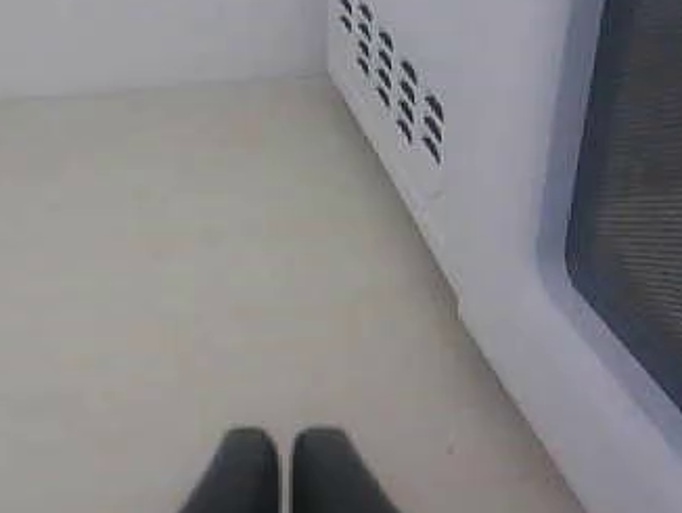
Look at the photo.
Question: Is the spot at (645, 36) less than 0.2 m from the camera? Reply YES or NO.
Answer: NO

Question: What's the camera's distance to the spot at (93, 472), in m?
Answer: 0.376 m

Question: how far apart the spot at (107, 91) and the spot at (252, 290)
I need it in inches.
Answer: 9.5 in

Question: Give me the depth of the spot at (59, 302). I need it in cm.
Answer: 46.6 cm

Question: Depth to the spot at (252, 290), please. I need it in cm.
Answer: 47.8 cm

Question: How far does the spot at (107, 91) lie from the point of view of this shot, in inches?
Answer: 25.8 in

